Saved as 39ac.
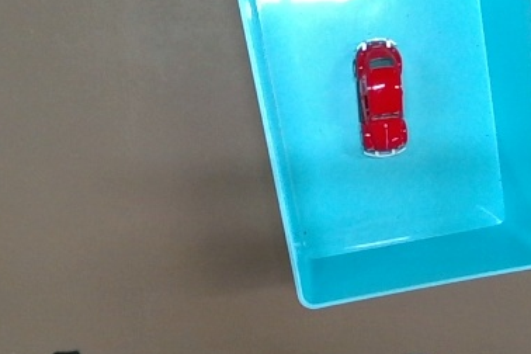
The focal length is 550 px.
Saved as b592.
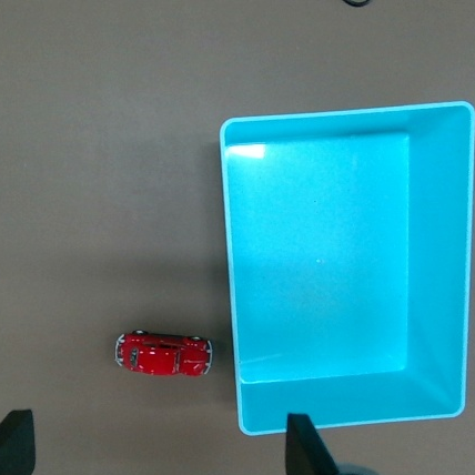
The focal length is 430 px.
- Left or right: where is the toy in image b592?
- Left
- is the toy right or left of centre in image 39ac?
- Right
